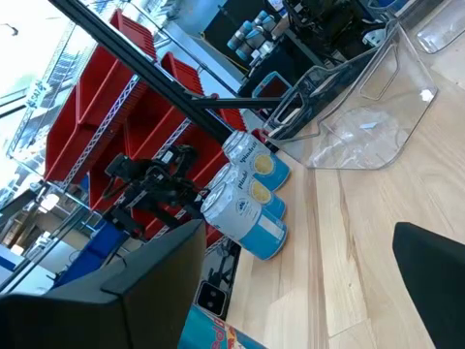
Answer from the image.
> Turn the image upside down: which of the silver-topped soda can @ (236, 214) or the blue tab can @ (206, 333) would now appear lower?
The silver-topped soda can.
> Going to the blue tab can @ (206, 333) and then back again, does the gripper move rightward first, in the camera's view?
No.
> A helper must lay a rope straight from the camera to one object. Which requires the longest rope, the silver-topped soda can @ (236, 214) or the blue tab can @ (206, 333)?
The silver-topped soda can.
